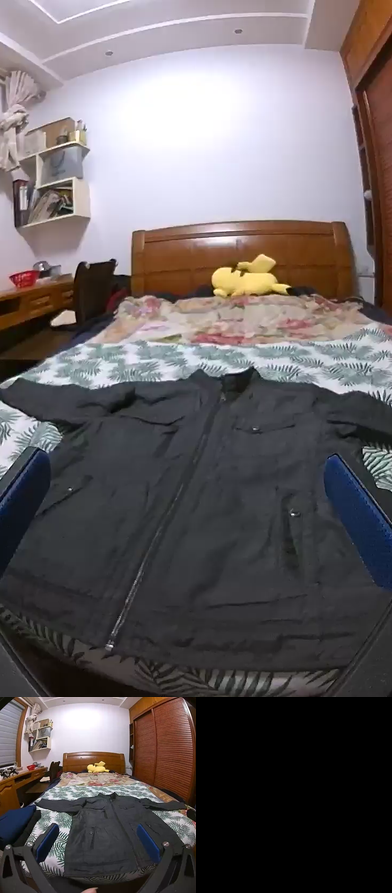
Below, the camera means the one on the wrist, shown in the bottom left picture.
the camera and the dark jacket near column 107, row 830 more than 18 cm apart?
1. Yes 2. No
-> 1
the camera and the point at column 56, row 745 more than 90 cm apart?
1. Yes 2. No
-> 1
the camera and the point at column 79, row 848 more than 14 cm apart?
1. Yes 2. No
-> 1
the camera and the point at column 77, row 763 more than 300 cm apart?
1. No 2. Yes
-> 1
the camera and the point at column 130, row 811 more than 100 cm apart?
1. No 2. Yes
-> 1
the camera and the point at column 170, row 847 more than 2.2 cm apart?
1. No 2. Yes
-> 2
